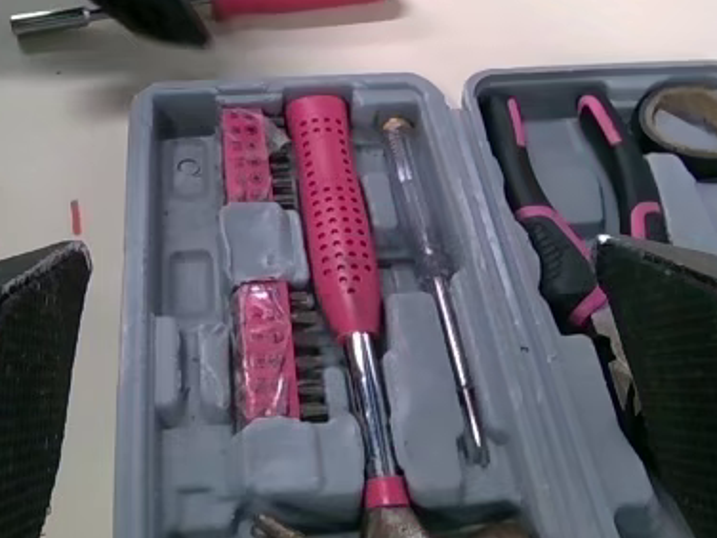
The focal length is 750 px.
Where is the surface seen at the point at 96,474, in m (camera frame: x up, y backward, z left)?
(-0.060, -0.217, 0.077)

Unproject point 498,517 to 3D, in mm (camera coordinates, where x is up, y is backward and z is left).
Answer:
(-67, -212, -37)

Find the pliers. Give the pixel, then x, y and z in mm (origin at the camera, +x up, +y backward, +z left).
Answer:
(557, 224), at (16, -260, -67)

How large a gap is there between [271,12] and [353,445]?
0.675 feet

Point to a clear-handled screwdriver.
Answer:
[431,241]

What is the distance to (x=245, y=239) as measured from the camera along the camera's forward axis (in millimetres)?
245

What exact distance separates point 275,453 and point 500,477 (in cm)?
6.2

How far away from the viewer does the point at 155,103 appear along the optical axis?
0.275m

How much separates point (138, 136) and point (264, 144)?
0.154ft

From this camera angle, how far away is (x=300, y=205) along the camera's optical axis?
0.264m

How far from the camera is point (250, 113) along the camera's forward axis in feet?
0.910

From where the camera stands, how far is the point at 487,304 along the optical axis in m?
0.239

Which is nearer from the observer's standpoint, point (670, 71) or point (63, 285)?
point (63, 285)

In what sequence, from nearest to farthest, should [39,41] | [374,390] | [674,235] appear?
[374,390]
[674,235]
[39,41]

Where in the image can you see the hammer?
(338, 241)

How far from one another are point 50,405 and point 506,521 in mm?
157

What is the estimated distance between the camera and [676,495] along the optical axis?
0.092m

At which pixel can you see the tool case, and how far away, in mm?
(157,317), 234 mm

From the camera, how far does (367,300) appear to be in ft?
0.782

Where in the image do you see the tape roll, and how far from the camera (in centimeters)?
[696, 128], 29.7 centimeters

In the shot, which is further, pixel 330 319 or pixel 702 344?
pixel 330 319

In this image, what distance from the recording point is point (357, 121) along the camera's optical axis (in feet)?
0.937
